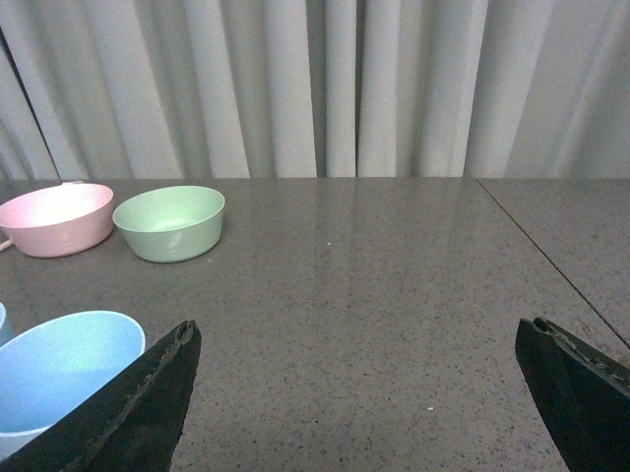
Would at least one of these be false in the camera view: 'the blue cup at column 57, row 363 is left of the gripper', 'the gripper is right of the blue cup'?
no
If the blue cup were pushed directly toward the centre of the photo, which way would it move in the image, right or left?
right
